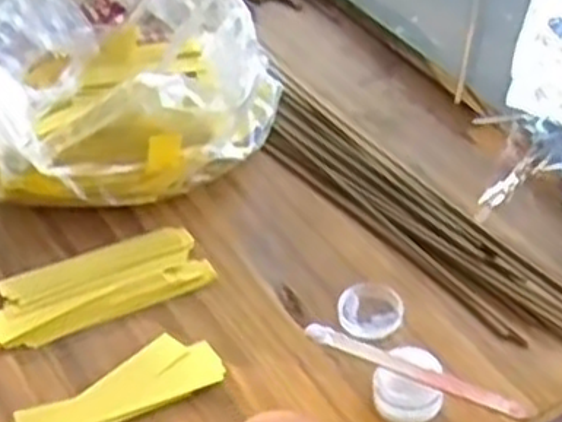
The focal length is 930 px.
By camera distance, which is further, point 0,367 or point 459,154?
point 459,154

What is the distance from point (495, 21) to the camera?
746mm

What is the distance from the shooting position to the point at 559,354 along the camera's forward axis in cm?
51.3

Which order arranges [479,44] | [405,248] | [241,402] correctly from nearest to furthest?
[241,402], [405,248], [479,44]

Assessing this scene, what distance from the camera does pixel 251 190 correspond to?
0.64 m

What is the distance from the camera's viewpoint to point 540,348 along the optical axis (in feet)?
1.70

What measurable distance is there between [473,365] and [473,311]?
3.8 centimetres

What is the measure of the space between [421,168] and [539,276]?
0.393 ft

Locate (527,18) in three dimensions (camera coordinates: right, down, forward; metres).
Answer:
(0.189, -0.147, 0.729)

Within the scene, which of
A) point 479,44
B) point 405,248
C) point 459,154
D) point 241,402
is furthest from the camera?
point 479,44

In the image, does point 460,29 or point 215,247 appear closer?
point 215,247

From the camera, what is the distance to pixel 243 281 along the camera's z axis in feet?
1.87

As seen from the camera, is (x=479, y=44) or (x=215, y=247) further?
(x=479, y=44)

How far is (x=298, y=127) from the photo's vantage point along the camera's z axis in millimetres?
679

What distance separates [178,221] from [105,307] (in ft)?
0.30

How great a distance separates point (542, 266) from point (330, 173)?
0.16 metres

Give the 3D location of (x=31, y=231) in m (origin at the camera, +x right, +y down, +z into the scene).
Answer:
(-0.162, 0.014, 0.610)

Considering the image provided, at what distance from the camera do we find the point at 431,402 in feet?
1.56

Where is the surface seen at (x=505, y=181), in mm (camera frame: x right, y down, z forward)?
(144, -18, 602)

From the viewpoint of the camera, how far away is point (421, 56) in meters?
0.73

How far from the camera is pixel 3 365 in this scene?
0.52 meters

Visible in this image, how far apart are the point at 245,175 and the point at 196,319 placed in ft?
0.43

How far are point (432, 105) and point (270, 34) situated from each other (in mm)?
165
